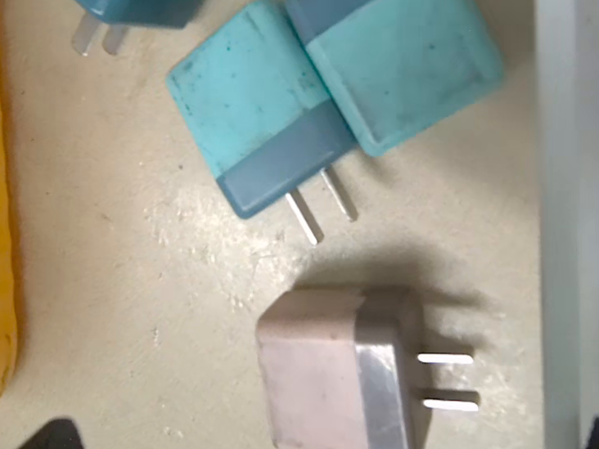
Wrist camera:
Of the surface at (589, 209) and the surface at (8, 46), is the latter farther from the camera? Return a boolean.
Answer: True
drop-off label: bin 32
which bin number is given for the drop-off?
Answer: Bin 32
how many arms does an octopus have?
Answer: An octopus has eight arms.
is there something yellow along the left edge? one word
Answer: Yes
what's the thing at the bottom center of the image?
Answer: It's a pinkish and gray plug adapter with two metal prongs.
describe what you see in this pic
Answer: Several two-prong power adapters, some teal and blue and one pinkish and gray, are lying on a scuffed beige surface.
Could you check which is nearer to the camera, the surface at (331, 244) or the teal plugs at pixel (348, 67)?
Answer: Checking the surface at (331, 244) against the teal plugs at pixel (348, 67), the one with less depth is the teal plugs at pixel (348, 67).
